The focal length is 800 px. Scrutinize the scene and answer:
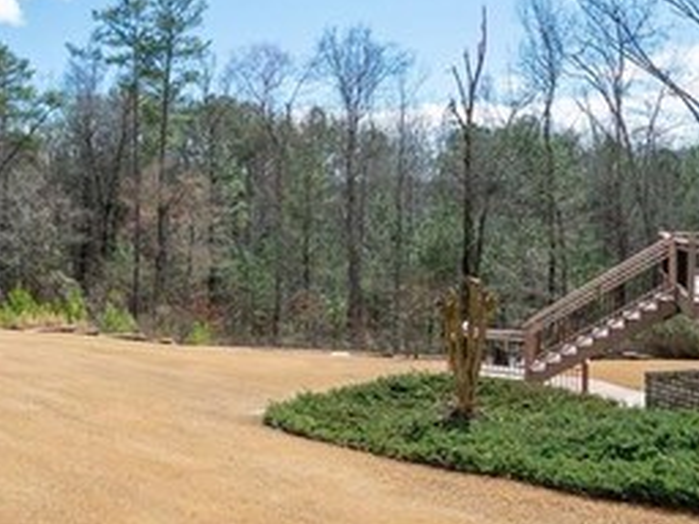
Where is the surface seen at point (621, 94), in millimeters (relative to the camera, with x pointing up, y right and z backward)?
(5624, 8577, -29240)

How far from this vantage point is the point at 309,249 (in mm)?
33849

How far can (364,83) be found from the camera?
1306 inches

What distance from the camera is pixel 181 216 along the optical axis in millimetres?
30494

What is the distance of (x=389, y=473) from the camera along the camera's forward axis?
7886mm

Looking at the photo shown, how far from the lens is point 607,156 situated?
3375 cm

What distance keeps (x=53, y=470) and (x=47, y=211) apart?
2520 cm

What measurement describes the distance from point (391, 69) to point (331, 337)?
11.1 metres

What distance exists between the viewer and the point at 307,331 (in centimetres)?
3126

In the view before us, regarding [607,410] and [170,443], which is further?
[607,410]

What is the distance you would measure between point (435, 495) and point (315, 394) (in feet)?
11.7

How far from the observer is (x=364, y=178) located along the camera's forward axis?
3495 cm

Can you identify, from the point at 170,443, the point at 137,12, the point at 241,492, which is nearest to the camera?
the point at 241,492

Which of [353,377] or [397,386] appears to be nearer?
[397,386]

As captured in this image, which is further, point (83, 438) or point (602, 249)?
point (602, 249)

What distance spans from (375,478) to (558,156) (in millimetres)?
24789

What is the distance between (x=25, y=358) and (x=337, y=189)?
25.0m

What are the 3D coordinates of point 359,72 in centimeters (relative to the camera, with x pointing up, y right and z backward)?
(766, 24, -3301)

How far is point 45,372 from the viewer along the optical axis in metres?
10.6

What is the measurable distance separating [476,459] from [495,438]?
770 mm

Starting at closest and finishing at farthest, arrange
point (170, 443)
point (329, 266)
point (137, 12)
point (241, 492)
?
point (241, 492), point (170, 443), point (137, 12), point (329, 266)

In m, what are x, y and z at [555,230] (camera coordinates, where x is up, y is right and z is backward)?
(1.13, 6.59, -29.61)

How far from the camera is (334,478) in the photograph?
7.39m
